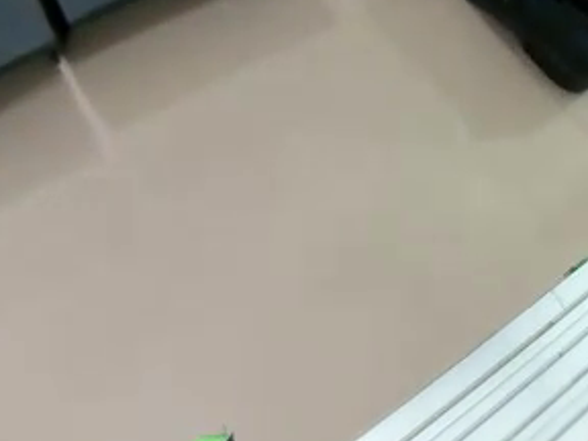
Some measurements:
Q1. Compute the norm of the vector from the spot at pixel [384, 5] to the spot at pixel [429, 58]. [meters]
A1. 0.064 m

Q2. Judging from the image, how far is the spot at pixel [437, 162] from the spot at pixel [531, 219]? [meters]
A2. 0.092 m

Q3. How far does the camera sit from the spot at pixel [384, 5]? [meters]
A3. 0.639 m

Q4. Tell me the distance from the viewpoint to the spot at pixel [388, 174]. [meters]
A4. 0.583 m

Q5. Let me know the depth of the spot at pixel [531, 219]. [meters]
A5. 0.589 m

